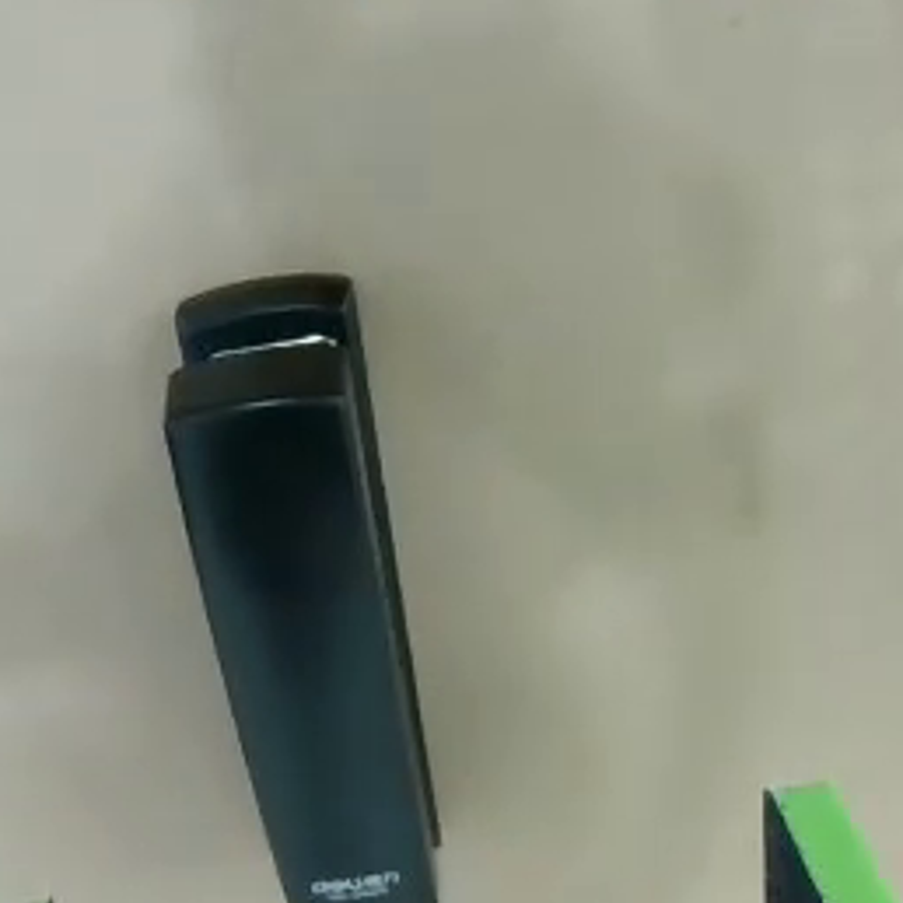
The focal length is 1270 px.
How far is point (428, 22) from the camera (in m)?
0.216
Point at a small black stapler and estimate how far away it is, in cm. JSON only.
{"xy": [306, 610], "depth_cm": 19.3}
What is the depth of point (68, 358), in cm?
23.2
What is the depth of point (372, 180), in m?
0.224
